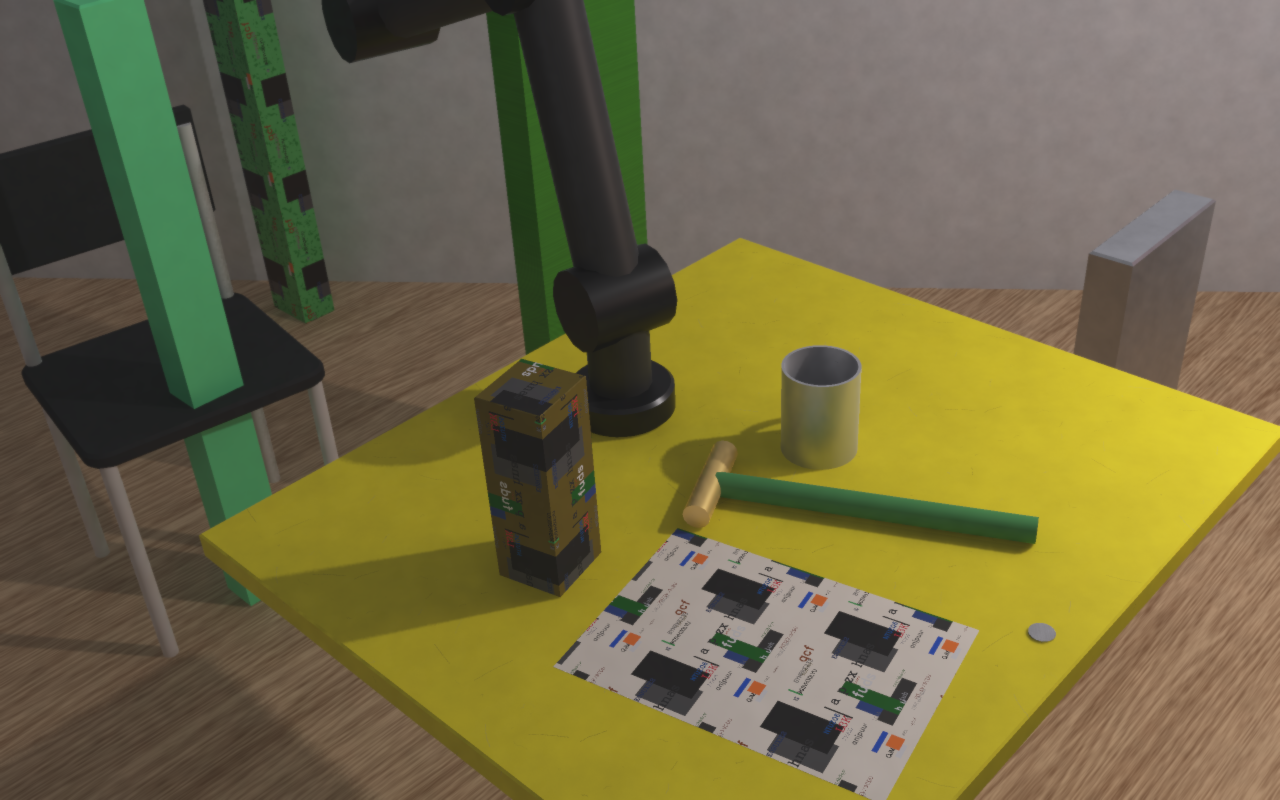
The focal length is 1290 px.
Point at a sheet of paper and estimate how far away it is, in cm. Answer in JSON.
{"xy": [775, 660], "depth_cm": 108.5}
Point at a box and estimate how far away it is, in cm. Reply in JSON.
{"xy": [540, 474], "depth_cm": 109.3}
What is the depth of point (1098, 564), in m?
1.165
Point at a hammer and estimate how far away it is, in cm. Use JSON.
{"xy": [844, 502], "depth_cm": 122.6}
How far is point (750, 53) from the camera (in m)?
3.133
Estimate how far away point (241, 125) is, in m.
3.197
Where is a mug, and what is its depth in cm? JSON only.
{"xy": [820, 409], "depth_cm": 126.7}
